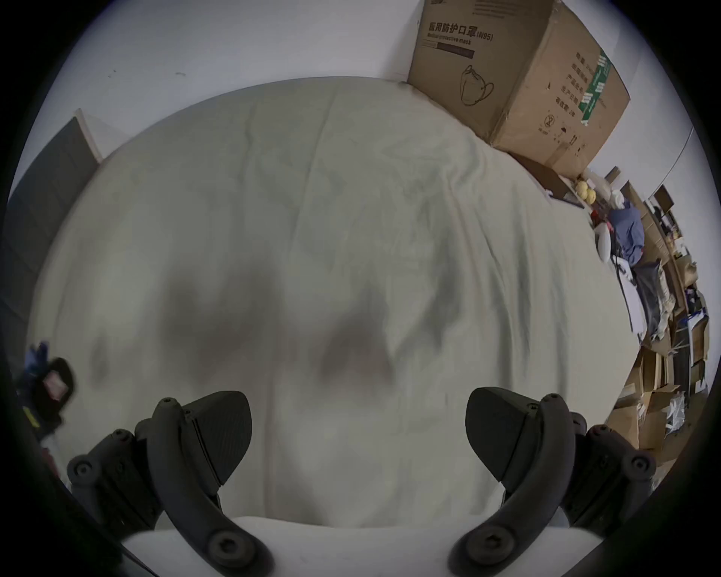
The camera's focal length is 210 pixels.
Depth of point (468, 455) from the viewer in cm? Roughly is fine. The depth is 13 cm.
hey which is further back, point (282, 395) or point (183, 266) Point (183, 266) is deeper.
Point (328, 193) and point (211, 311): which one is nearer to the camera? Point (211, 311) is nearer the lens.
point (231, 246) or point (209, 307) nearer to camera Point (209, 307), by the look of it.
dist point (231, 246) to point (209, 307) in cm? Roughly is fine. About 6 cm.
